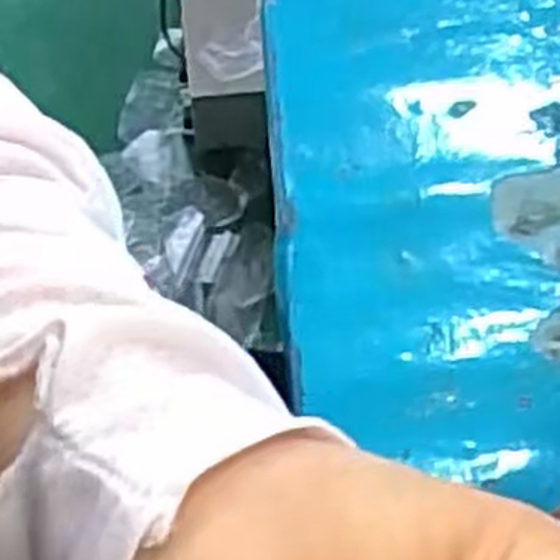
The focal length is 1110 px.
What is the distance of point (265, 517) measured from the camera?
0.534 feet

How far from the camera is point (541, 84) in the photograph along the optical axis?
355 mm

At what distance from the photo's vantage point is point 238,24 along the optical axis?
3.777 feet

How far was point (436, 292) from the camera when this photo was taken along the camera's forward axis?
0.33m

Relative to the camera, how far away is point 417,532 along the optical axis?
16.5 cm

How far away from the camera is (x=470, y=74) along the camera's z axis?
357 millimetres

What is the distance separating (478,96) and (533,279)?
2.59 inches

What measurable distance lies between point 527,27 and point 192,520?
0.25m

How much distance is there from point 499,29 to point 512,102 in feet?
0.09

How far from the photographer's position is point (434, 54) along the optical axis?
0.36m

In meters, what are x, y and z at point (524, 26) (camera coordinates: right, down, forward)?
(0.082, -0.085, 0.362)

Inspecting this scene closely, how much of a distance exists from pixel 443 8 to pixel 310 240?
0.322 feet

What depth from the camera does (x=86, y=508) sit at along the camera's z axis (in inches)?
6.80

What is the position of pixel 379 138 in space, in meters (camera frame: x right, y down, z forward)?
(0.032, -0.045, 0.348)

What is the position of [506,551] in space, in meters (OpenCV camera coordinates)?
(0.034, 0.040, 0.165)

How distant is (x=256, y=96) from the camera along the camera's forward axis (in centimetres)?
110.0
